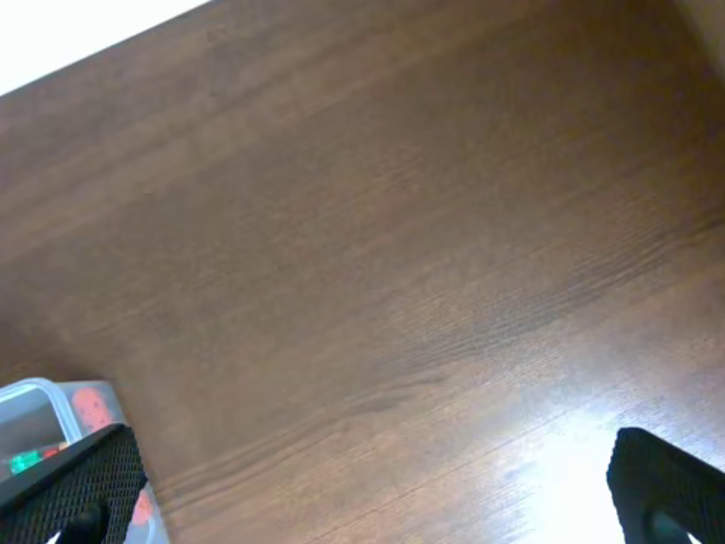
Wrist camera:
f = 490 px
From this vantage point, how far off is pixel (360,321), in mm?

443 mm

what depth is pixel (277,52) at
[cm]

47.3 cm

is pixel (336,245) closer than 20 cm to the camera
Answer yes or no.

no

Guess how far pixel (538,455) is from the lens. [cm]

42.9 cm

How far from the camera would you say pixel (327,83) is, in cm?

46.9 cm

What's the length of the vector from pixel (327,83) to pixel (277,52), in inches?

2.3 in

